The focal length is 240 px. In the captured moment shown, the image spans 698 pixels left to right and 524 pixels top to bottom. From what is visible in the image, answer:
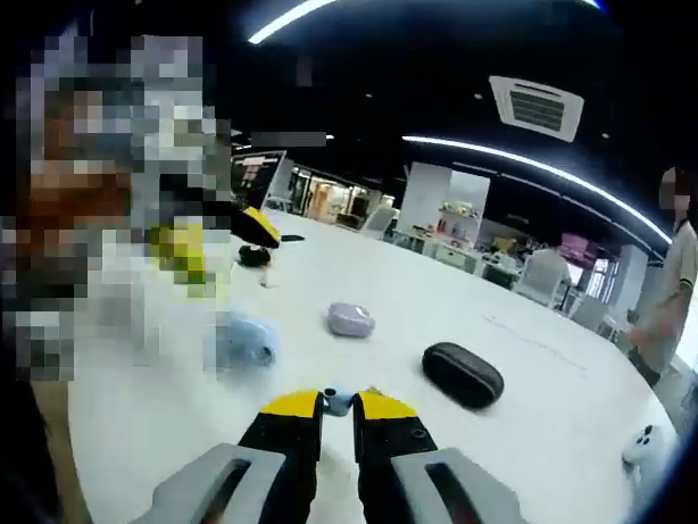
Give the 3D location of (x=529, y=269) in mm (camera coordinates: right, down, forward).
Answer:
(1841, 44, 1941)

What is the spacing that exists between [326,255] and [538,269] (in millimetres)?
2324

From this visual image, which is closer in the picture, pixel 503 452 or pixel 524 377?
pixel 503 452

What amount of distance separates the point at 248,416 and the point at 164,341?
105 mm

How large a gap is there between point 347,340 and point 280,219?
38.61 inches

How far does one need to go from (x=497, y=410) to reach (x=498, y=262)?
3332 mm

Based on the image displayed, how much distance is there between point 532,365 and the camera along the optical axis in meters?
0.259

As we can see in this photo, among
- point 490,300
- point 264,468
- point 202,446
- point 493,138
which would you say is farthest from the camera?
point 493,138

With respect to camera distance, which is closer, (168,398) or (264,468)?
(264,468)

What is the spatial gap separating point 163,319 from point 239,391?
4.65 inches

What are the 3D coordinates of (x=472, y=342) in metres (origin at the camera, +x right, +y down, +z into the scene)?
(0.180, 0.114, 0.301)

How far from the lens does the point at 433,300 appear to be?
45.6 cm

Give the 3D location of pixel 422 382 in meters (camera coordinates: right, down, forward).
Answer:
(0.070, 0.112, 0.196)

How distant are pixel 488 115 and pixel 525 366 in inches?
126.85

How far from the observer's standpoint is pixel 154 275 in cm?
25.2

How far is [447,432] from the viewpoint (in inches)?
5.36

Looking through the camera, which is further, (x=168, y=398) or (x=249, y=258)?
(x=249, y=258)

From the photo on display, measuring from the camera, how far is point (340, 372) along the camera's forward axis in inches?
7.46

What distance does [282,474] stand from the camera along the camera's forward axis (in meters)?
0.042

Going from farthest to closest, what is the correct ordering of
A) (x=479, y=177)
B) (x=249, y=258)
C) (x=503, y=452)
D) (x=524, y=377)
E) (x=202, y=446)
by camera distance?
(x=479, y=177), (x=249, y=258), (x=524, y=377), (x=503, y=452), (x=202, y=446)

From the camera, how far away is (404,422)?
0.072 metres

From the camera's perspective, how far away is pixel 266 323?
0.235 meters

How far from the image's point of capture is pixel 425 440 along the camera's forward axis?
6.0 centimetres
